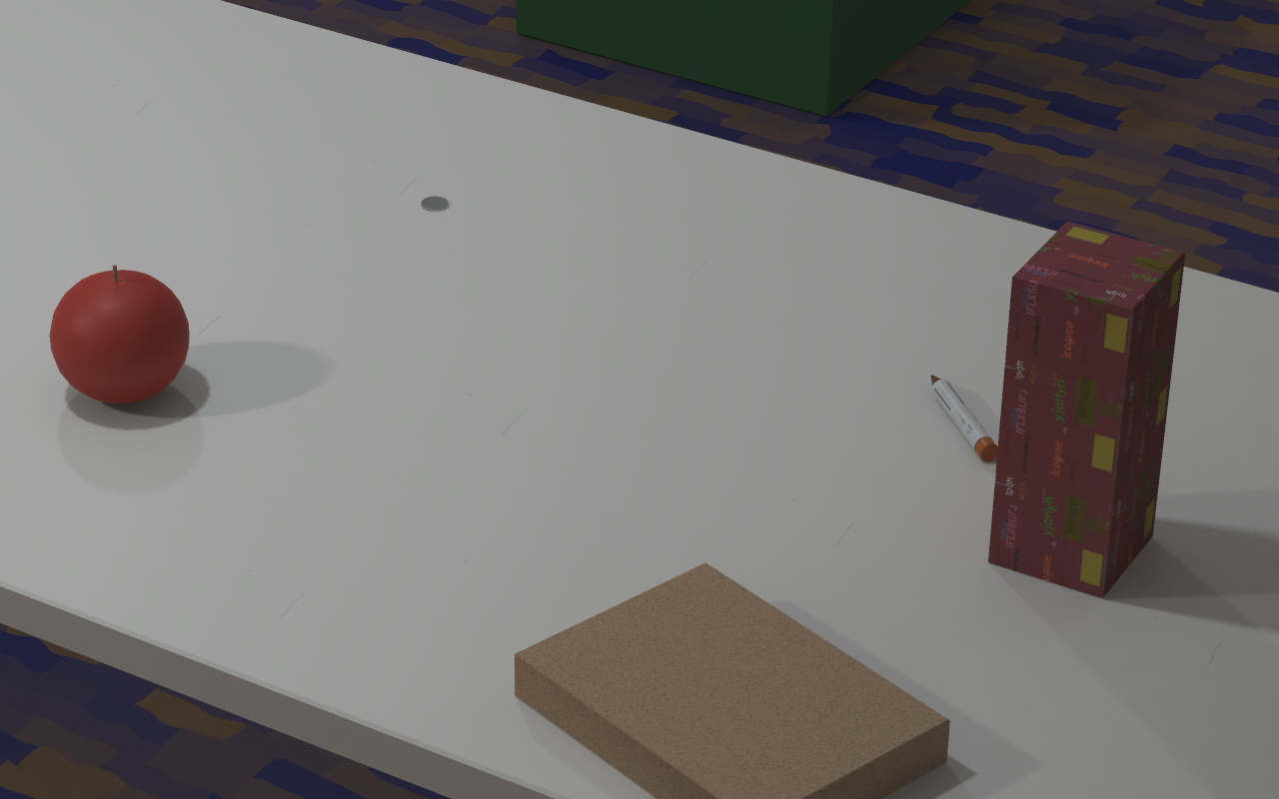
Distance from the marker seen at x=964, y=418 to the box seen at x=1084, y=406? 20 centimeters.
Guess how far the box seen at x=1084, y=406 is from the lens. 180 centimeters.
Tell me if the marker seen at x=964, y=418 is nearer to the camera than 100 centimeters. No.
Point x=1047, y=331 or the coin seen at x=434, y=204, farther from camera? The coin seen at x=434, y=204.
Please report the distance between the lens and point x=703, y=795. 166 centimeters.
